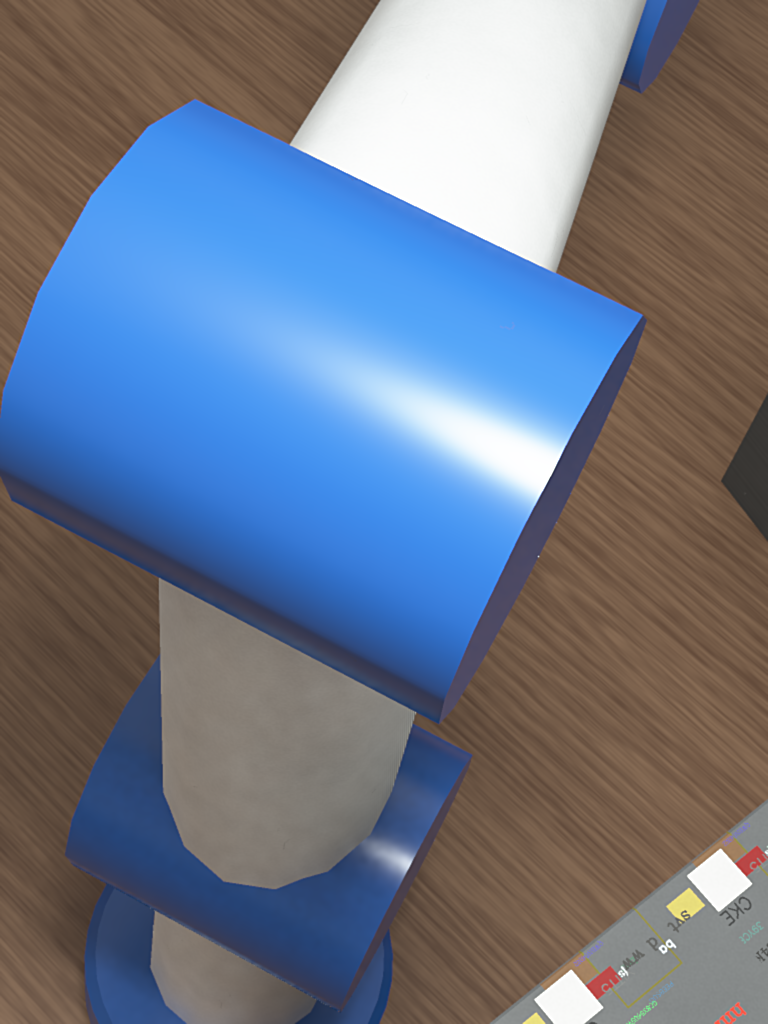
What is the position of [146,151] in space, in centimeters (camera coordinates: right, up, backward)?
(-4.3, 6.6, -34.5)

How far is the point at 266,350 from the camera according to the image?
33.1 cm

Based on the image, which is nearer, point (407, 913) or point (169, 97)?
point (407, 913)

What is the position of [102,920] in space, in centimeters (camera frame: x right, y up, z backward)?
(-10.6, -15.4, -70.8)

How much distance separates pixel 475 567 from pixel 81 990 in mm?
458

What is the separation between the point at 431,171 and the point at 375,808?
20.5cm

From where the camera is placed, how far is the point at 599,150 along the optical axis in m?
1.00

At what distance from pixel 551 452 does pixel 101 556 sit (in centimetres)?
52.9

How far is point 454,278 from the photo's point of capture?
33.9 centimetres

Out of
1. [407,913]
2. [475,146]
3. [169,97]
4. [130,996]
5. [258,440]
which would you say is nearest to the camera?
[258,440]

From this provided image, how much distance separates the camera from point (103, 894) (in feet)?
2.35

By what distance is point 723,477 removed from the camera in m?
0.89

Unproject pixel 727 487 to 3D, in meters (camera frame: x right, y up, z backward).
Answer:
(0.163, 0.012, -0.893)

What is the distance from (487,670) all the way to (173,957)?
23.0 centimetres

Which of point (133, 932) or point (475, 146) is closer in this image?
point (475, 146)

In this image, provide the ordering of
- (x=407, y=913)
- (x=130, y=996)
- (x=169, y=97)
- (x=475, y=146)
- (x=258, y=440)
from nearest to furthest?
1. (x=258, y=440)
2. (x=475, y=146)
3. (x=130, y=996)
4. (x=407, y=913)
5. (x=169, y=97)

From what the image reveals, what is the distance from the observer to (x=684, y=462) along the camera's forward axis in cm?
89.9

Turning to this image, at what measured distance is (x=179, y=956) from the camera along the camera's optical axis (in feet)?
2.10

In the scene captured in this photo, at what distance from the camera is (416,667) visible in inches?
13.45

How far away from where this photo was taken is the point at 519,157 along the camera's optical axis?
411 millimetres

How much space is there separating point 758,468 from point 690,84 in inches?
10.74

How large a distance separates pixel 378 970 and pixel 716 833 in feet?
0.56

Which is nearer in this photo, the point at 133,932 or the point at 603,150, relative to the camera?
the point at 133,932
